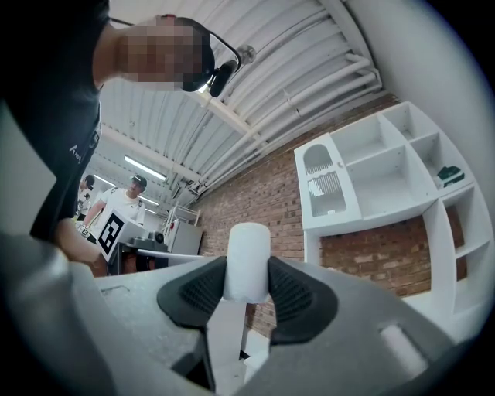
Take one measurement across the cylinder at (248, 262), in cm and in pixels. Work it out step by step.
Actual size ~ 3.6 cm
Endpoints: (226, 260), (267, 264)
Apparent size = sqrt((267 - 226)**2 + (264 - 260)**2) = 41 px
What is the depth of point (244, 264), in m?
0.092
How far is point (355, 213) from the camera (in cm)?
45.0
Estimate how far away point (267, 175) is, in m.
1.676
